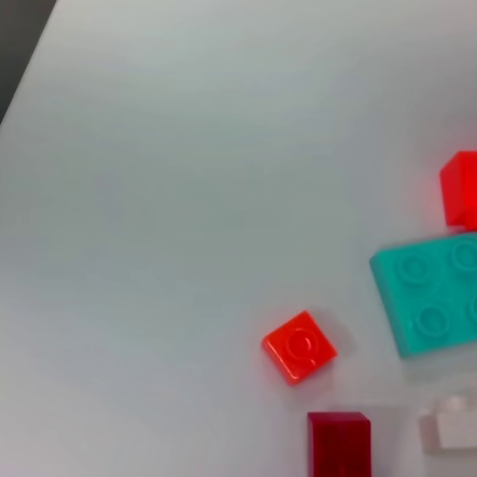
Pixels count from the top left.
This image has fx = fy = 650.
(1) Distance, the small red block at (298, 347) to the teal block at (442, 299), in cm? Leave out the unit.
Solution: 4.3
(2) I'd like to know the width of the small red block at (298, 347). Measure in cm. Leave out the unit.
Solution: 1.5
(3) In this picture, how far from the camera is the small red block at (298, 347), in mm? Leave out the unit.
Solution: 182
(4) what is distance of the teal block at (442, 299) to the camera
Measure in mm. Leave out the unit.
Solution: 186
